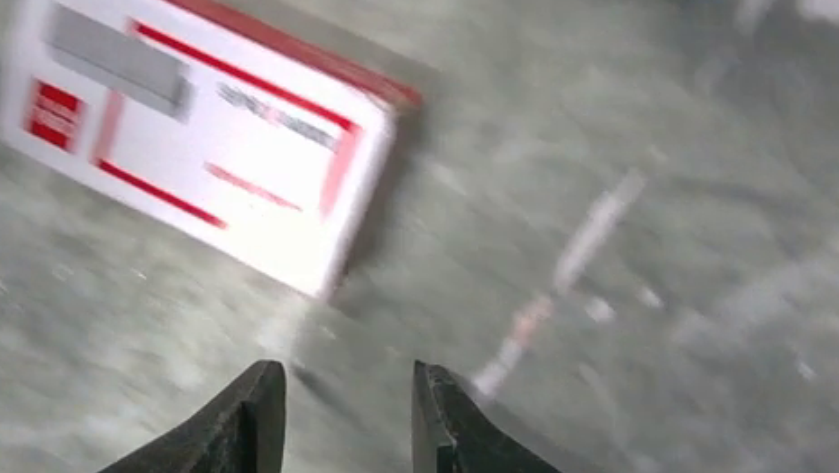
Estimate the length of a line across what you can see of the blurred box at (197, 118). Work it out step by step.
Real size ~ 7.2 cm
Edge pixels: (10, 34), (385, 202)
Apparent size = sqrt((385 - 10)**2 + (202 - 34)**2) = 411 px
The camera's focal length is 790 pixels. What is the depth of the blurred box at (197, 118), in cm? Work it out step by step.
Distance from the camera = focal length * real size / apparent size = 790 * 7.2 / 411 = 13.8 cm
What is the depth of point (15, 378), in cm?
17.9
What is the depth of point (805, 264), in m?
0.130
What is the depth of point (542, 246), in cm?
14.0
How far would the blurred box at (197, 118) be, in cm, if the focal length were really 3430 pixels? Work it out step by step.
Distance from the camera = focal length * real size / apparent size = 3430 * 7.2 / 411 = 60.1 cm
